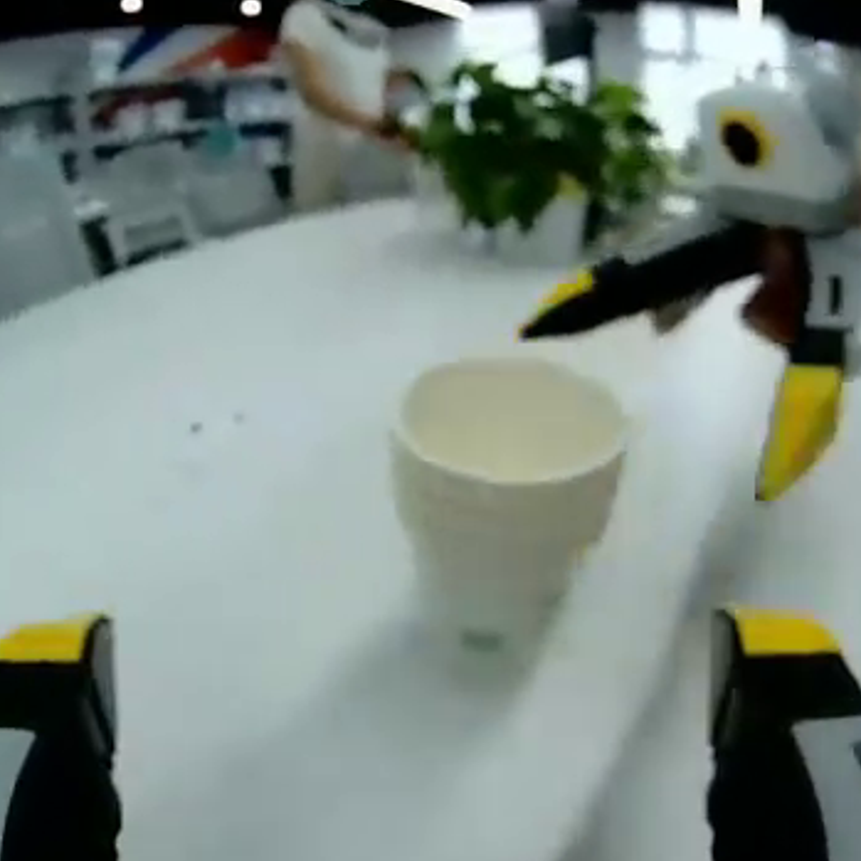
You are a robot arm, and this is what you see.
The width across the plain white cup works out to six centimetres.
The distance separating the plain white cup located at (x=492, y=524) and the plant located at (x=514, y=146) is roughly sixty-one centimetres.
